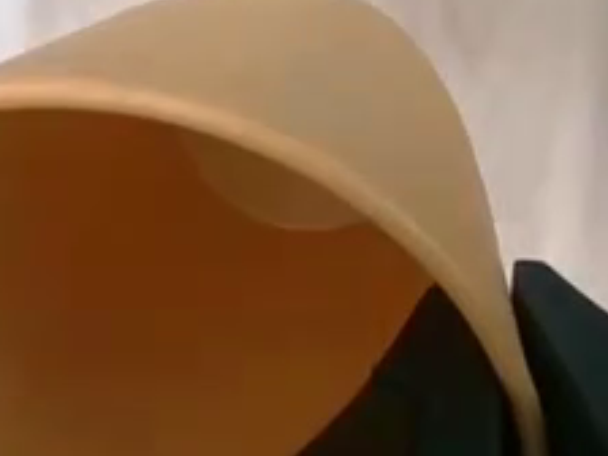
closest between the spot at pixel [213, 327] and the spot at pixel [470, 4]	the spot at pixel [213, 327]
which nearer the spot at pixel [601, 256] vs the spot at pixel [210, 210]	the spot at pixel [210, 210]
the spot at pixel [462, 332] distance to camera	8 cm
